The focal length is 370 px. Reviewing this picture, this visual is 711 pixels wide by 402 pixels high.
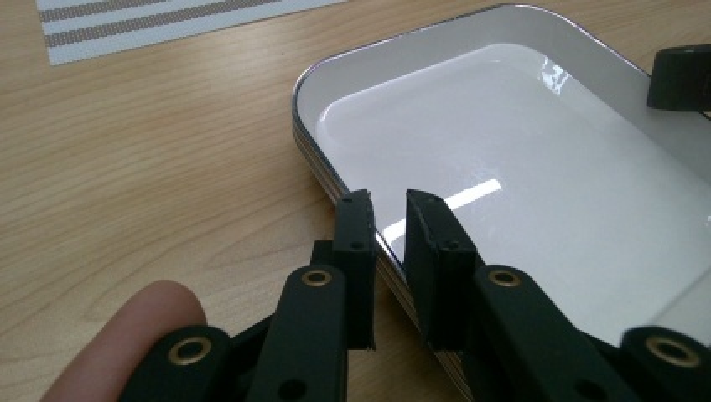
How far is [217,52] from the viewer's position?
0.192 metres

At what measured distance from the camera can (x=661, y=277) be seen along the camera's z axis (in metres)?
0.133

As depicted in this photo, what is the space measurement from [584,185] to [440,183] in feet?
0.218

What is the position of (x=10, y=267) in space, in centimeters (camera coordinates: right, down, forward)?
(-11.8, 2.2, 12.3)

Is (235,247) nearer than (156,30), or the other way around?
(235,247)

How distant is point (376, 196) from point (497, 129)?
0.072 m

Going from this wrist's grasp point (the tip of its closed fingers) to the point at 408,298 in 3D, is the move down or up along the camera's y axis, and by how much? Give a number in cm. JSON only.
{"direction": "down", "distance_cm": 1.8}

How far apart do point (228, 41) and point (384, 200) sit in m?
0.131

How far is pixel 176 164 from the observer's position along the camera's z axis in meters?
0.152

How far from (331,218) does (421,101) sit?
7.4 centimetres

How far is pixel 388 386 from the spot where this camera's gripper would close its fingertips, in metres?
0.051

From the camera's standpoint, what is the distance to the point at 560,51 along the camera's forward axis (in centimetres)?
18.8

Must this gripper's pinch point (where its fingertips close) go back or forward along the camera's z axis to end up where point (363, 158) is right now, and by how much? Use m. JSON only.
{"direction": "forward", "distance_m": 0.040}

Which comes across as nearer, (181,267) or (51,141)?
(181,267)

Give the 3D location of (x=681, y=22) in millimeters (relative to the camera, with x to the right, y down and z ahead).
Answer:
(232, -128, 258)

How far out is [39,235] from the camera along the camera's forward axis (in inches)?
5.13

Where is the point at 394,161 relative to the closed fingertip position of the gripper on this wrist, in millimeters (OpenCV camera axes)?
(7, -24, 42)

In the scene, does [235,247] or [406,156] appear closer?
[235,247]

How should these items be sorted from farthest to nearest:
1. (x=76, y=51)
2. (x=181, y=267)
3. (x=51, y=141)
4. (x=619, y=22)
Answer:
1. (x=619, y=22)
2. (x=76, y=51)
3. (x=51, y=141)
4. (x=181, y=267)

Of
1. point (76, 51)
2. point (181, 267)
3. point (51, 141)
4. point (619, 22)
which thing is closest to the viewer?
point (181, 267)

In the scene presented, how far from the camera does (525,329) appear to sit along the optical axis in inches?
2.17

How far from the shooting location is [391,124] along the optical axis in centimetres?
16.5

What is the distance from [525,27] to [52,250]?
233 millimetres

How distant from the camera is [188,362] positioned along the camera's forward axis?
0.053 m

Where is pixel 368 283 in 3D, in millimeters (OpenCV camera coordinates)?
(3, 17, 75)

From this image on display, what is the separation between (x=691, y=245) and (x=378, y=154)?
0.130 meters

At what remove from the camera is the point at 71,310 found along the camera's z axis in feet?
0.388
